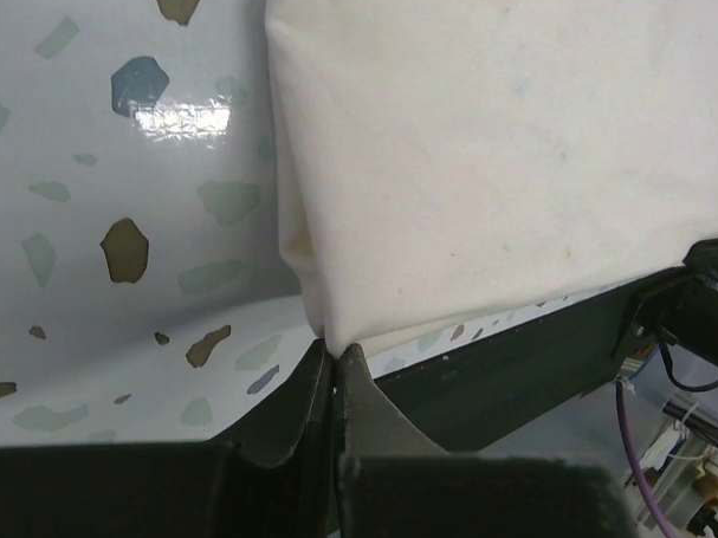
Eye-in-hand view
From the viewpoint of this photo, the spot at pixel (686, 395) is 27in away.
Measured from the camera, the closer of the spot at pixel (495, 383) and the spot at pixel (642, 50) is the spot at pixel (642, 50).
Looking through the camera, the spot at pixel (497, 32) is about 6in away.
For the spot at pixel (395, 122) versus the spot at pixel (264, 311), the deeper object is the spot at pixel (264, 311).
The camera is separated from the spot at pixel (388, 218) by 6in.
